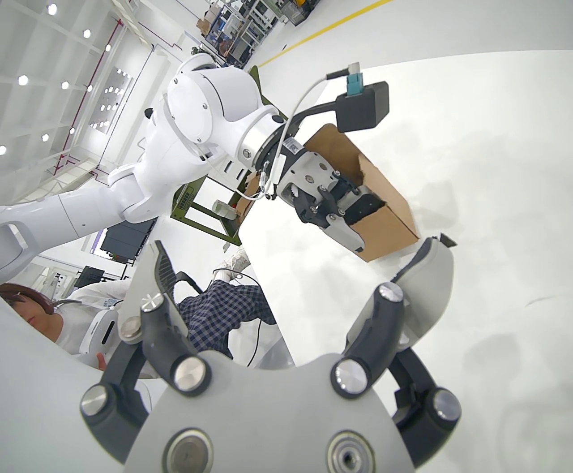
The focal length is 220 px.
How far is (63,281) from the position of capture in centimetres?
362.8

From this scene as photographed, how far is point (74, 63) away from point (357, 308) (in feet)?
22.933

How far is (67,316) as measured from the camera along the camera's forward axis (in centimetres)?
64.5

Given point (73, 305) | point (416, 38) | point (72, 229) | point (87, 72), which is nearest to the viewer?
point (72, 229)

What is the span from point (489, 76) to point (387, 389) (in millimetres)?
456

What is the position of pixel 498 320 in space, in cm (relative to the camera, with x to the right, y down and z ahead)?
(22.6, 9.2, 19.5)

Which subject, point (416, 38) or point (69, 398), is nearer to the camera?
point (69, 398)

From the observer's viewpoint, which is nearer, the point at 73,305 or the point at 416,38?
the point at 73,305

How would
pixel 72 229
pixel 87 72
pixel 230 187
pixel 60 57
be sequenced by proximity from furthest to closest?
pixel 87 72, pixel 60 57, pixel 230 187, pixel 72 229

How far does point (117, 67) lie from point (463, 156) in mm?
7448

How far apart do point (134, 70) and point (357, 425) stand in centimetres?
747.8

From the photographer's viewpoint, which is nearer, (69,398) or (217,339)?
(69,398)

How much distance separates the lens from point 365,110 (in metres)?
0.173

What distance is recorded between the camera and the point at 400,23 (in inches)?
54.41

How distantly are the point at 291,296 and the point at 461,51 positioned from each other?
57.94 inches

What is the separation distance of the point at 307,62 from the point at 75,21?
495.3 cm

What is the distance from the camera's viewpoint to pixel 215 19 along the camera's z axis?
156.97 inches

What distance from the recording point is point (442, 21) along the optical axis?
1098 millimetres

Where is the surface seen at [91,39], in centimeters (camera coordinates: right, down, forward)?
(-409.6, -421.3, 423.3)

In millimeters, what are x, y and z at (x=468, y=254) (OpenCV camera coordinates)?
(226, 29, 236)

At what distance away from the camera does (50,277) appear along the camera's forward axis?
3526mm

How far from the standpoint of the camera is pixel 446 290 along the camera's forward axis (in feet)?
0.253

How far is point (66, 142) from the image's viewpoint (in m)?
4.889
